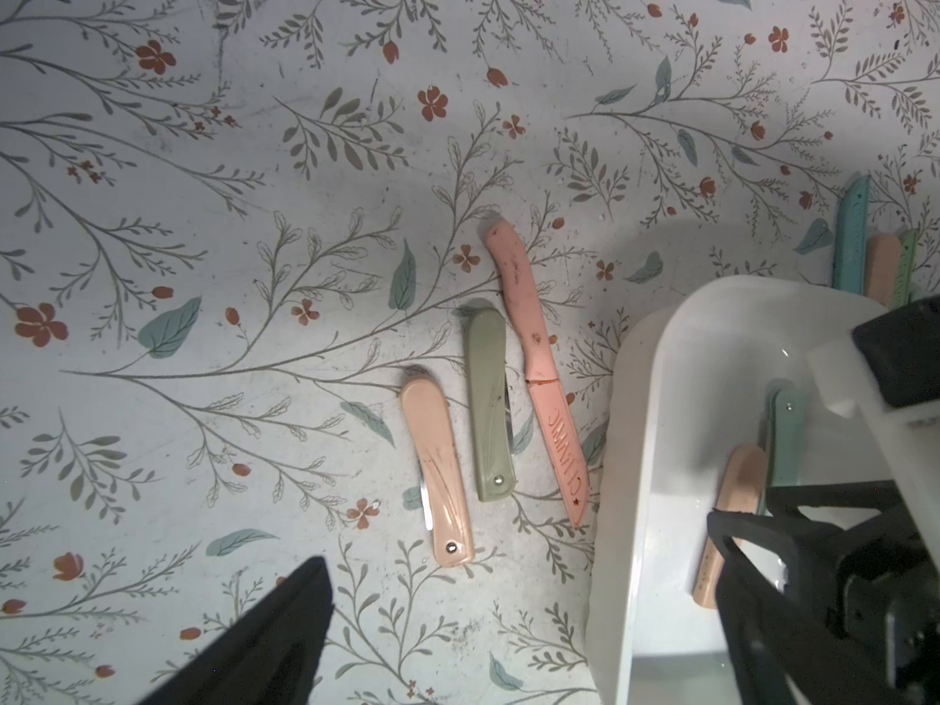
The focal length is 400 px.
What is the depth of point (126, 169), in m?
0.185
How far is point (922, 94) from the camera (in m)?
0.296
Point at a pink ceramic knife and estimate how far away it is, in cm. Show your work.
Pixel: (508, 251)
Opposite edges: (498, 221), (584, 516)
Size in the image = √((584 − 498)² + (516 − 221)²) = 307 px
Physical size ≈ 16.8 cm
Distance = focal length × physical size ÷ size in the image = 400 × 16.8 ÷ 307 = 21.9 cm
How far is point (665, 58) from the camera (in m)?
0.247
